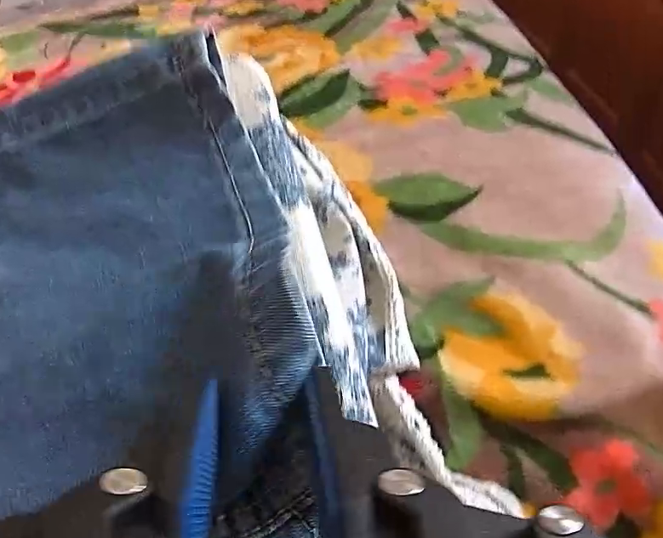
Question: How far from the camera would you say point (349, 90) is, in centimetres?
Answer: about 71.5 centimetres

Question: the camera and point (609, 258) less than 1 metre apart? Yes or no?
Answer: yes

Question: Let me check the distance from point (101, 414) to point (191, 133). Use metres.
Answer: about 0.130 metres

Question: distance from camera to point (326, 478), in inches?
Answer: about 3.3 inches

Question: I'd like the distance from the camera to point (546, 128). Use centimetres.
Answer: about 63.3 centimetres

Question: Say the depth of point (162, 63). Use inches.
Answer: about 8.5 inches

